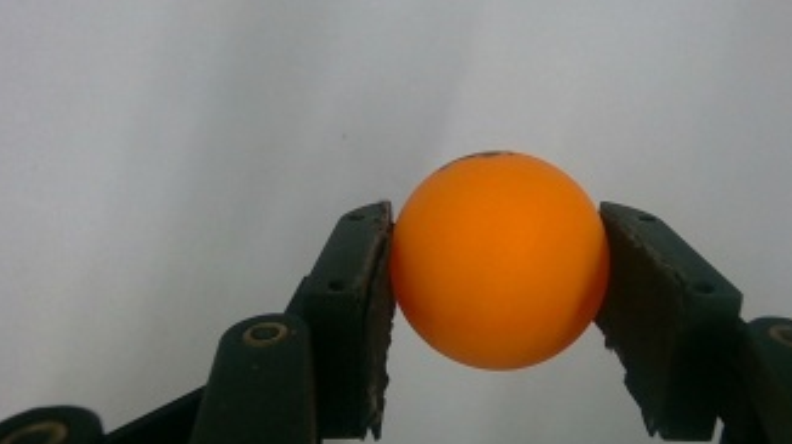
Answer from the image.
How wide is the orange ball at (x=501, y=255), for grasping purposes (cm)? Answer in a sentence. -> The width across the orange ball at (x=501, y=255) works out to 3.5 cm.
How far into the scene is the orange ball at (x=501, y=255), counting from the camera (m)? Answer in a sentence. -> The distance from the camera to the orange ball at (x=501, y=255) is 0.076 m.
